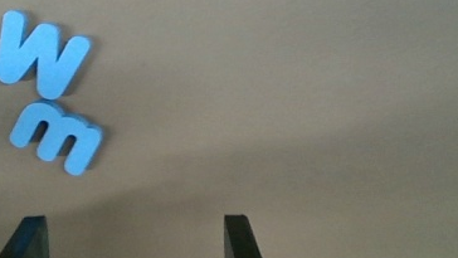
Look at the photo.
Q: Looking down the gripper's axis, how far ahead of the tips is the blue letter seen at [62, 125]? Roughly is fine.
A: 6 cm
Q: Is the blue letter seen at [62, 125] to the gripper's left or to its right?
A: Left
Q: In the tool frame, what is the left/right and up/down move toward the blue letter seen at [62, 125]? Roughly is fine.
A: Left: 4 cm / up: 2 cm
